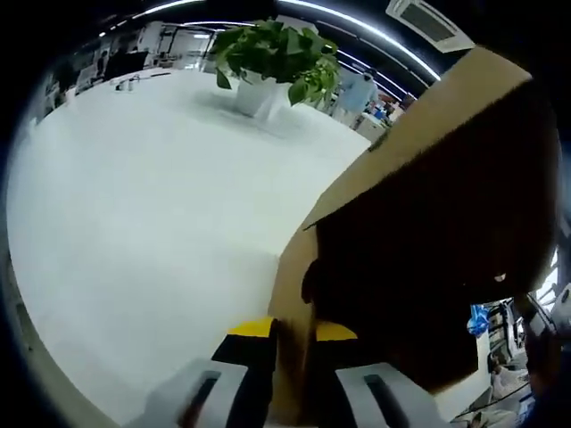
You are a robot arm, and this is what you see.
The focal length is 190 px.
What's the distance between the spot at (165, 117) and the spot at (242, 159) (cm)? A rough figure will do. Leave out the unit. 24
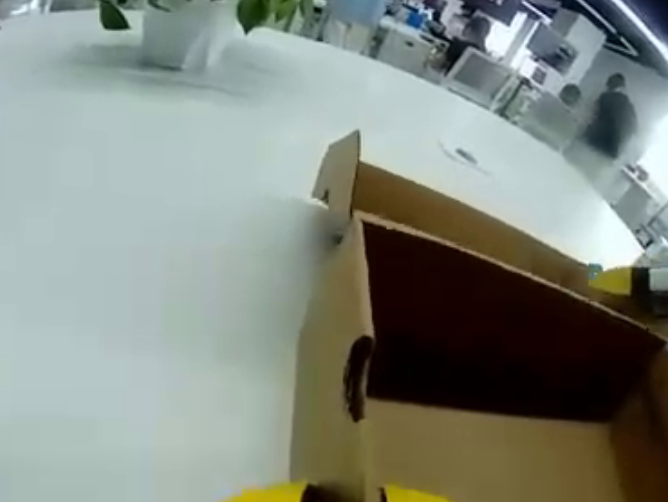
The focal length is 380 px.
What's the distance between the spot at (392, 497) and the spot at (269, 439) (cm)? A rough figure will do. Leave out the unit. 10
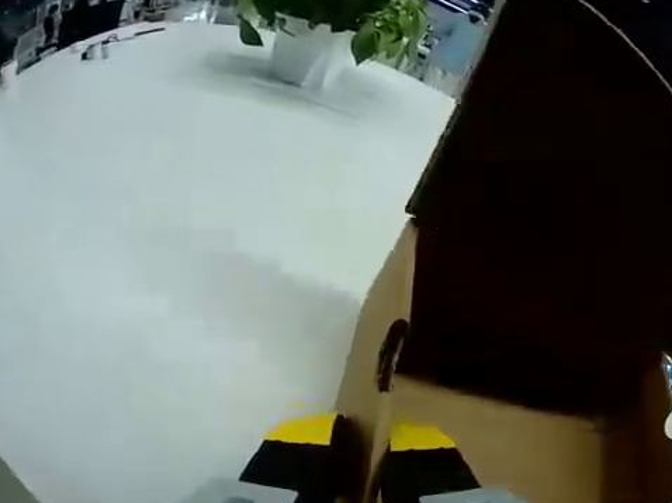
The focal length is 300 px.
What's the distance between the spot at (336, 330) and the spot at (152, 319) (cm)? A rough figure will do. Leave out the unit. 12
